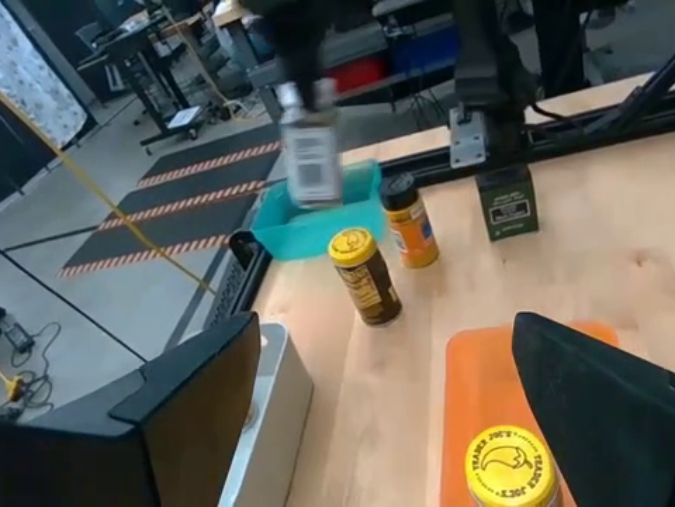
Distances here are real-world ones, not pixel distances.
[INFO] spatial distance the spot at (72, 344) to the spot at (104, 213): 1.52 metres
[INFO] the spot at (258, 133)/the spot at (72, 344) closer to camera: the spot at (72, 344)
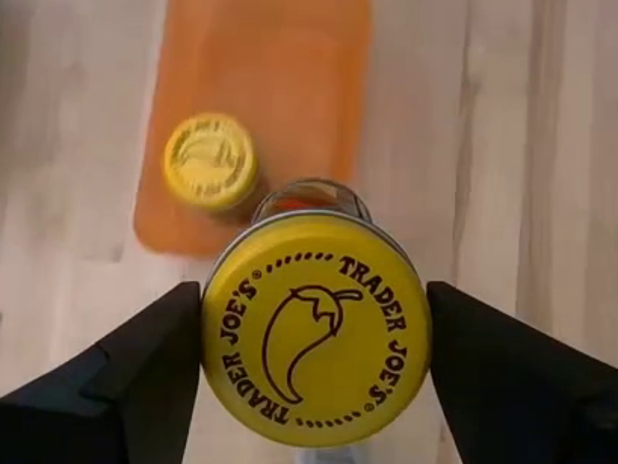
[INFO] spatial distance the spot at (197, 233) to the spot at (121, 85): 0.13 metres
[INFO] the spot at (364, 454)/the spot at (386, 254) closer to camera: the spot at (386, 254)
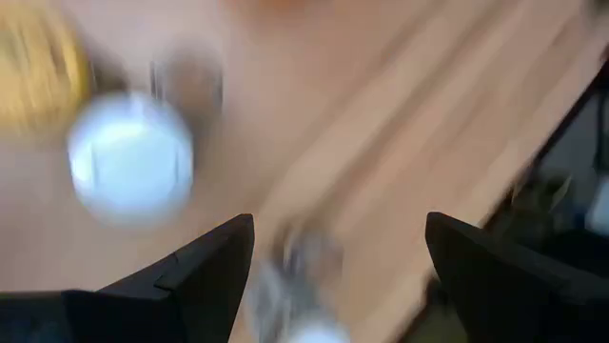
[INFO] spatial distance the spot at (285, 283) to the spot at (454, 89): 0.25 metres
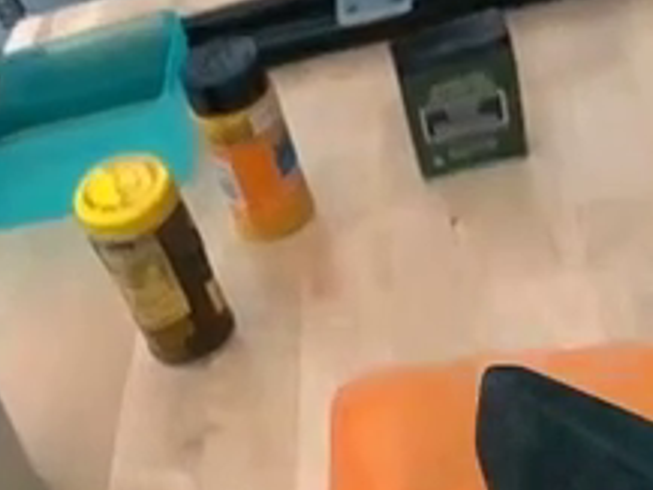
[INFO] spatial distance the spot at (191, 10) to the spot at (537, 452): 0.73 metres
